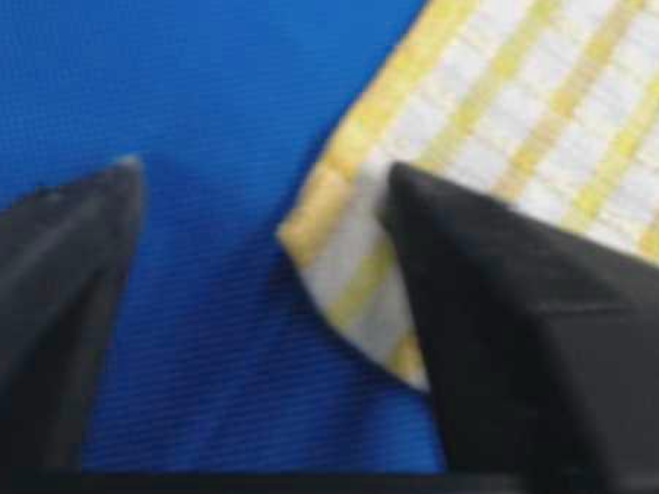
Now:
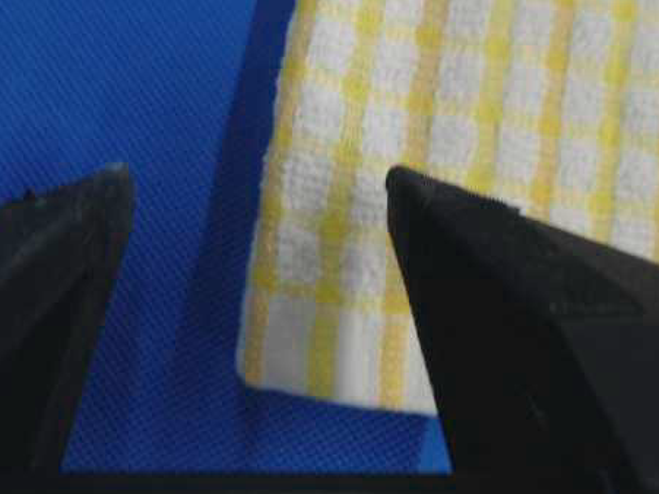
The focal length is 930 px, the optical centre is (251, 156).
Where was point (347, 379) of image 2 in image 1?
out of view
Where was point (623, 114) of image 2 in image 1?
out of view
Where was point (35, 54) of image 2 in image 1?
out of view
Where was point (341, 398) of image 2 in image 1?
out of view
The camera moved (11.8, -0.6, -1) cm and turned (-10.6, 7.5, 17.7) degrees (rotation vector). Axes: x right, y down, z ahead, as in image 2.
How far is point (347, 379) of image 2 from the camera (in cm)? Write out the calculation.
In image 1: out of view, so can't triangulate
Depth: about 16.9 cm
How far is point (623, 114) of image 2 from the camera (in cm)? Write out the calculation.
In image 1: out of view, so can't triangulate
Depth: about 18.7 cm
